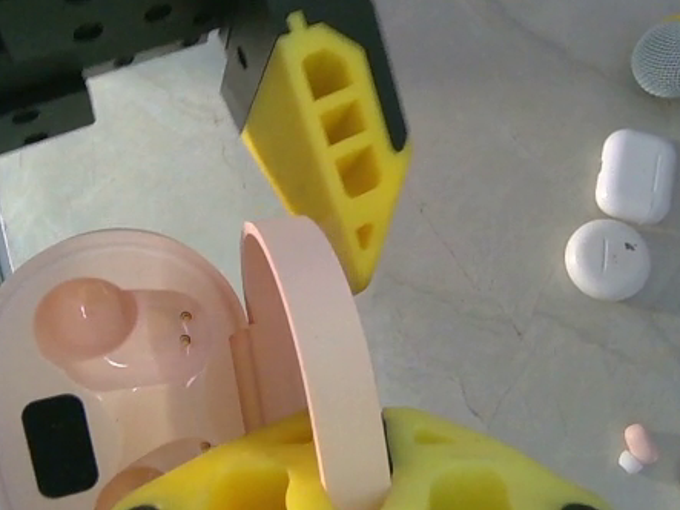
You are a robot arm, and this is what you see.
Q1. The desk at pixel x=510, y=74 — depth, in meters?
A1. 0.403 meters

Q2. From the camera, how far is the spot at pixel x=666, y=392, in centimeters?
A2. 35.7 centimeters

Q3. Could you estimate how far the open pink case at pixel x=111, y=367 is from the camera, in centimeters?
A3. 9.2 centimeters

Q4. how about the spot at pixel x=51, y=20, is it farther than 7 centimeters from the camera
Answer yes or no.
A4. yes

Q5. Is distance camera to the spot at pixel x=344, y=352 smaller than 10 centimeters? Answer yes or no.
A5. yes

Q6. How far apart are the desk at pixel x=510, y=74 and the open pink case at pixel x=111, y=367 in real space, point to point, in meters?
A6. 0.373 meters

